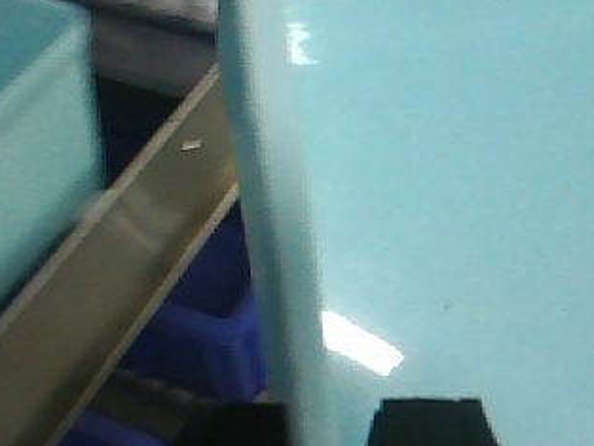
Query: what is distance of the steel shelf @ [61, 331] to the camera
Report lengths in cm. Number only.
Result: 42.2
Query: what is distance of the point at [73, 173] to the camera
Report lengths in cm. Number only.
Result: 42.6
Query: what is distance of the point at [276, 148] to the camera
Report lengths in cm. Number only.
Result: 10.1
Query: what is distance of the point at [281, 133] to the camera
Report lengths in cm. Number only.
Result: 10.1
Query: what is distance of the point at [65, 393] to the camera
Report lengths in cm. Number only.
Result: 43.9
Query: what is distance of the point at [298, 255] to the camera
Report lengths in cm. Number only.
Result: 10.3
